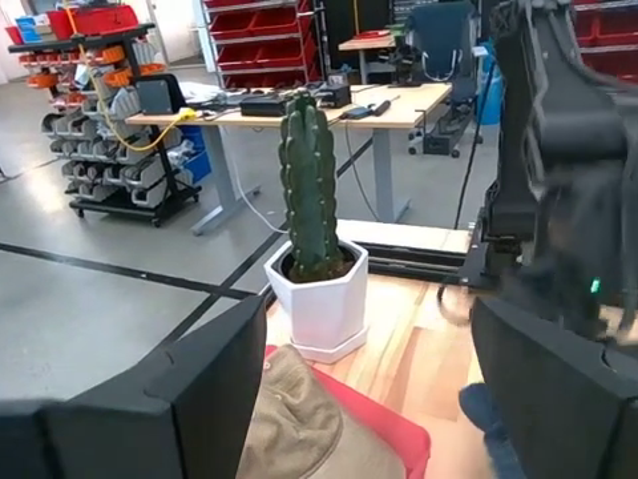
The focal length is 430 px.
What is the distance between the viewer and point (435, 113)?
7.925 ft

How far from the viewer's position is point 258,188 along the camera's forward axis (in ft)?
12.33

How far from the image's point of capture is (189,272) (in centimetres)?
274.7

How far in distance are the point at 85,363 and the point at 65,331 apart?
0.37 m

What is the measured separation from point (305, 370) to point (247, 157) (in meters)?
4.17

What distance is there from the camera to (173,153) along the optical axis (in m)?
3.82

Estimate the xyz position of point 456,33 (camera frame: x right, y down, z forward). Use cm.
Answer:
(121.9, -181.9, 376.6)

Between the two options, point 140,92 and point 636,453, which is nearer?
point 636,453

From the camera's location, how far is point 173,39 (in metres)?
5.43

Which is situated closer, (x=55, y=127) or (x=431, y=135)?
(x=431, y=135)

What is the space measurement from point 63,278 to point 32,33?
171.7cm

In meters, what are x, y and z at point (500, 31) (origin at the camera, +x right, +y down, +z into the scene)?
(0.215, -0.247, 0.502)

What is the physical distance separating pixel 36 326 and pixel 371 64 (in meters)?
3.94

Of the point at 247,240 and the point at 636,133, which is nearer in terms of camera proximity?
the point at 636,133

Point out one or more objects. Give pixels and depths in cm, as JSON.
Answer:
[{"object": "tan hat", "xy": [291, 426], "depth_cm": 40.9}]

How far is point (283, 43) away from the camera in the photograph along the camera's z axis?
5585mm

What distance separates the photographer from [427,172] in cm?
355.0

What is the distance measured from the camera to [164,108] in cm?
282.6
